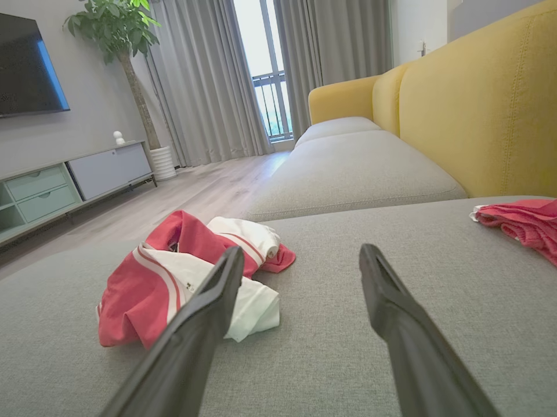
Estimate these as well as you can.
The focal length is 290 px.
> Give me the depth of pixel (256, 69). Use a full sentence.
From the viewpoint of this photo, pixel (256, 69) is 383.2 cm away.
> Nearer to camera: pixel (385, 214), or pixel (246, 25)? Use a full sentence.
From the camera's viewpoint, the closer of pixel (385, 214) and pixel (246, 25) is pixel (385, 214).
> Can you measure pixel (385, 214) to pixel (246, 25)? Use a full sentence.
A straight line from pixel (385, 214) to pixel (246, 25) would be 397.6 cm long.
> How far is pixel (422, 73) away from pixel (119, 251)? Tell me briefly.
From pixel (422, 73) to pixel (119, 251) it is 114.4 cm.
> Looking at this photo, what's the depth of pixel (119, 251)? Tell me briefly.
Pixel (119, 251) lies at roughly 53.2 cm from the camera.
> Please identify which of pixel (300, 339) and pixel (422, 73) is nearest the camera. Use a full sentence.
Weighing pixel (300, 339) against pixel (422, 73) for camera distance, the nearer is pixel (300, 339).
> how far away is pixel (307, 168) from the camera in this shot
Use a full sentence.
The distance between the camera and pixel (307, 168) comes out to 94.3 cm.
